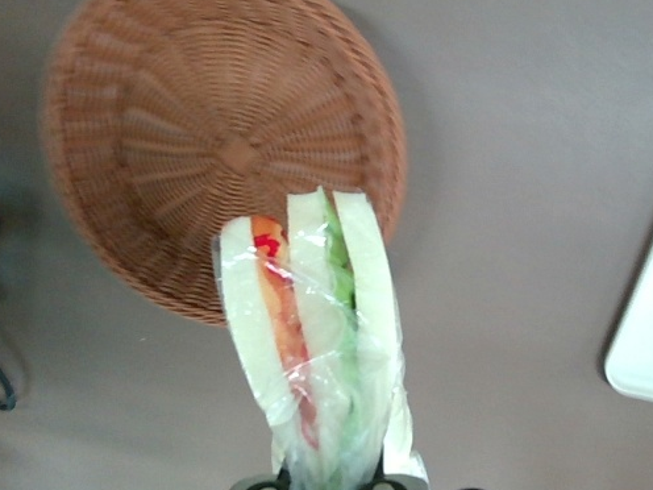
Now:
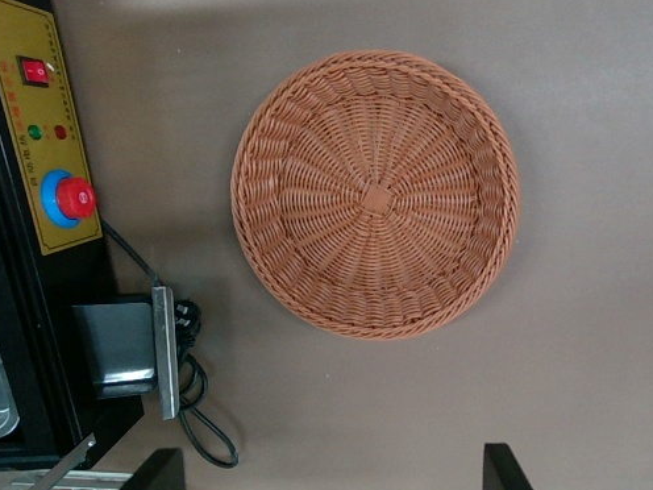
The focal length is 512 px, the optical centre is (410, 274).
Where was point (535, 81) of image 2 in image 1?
[465, 72]
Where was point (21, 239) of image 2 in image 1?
out of view
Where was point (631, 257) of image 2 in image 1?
[518, 308]
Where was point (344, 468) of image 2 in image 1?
[143, 443]
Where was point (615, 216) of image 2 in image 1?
[513, 258]
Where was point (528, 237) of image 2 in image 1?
[410, 252]
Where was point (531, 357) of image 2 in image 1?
hidden
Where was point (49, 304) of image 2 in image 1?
out of view
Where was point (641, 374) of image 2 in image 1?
[494, 433]
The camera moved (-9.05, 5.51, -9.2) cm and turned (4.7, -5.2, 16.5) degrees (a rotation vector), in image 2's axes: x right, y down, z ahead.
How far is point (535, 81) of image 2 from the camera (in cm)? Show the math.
Match in image 1: (465, 72)
Lens distortion: small
With the camera's turn undone = (465, 72) rotated by (-4.7, 5.2, -16.5) degrees = (457, 103)
Parallax in x = 457 - 535 = -78 px
Pixels from centre = 457 - 410 = 47 px
Depth = (focal length * move right - pixels from centre * move ahead) / parallax = (512 * (-9.05) - 47 * (-9.2)) / (-78) = (-4633.6 - (-432.4)) / (-78) = -4201.2 / (-78) = 53.9 cm
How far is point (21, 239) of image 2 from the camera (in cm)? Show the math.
Match in image 1: out of view, so can't triangulate
Depth by eye ~ 45.7 cm
